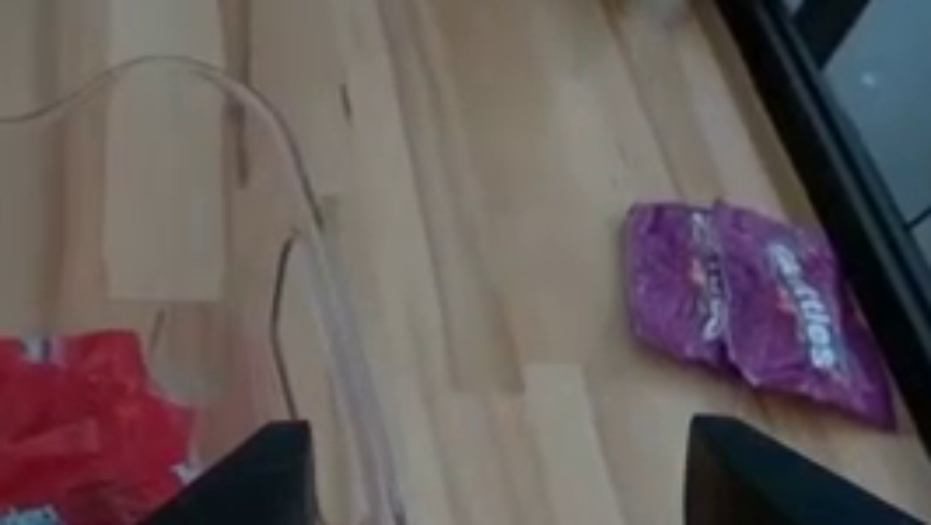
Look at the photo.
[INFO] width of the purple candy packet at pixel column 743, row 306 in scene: 9.9 centimetres
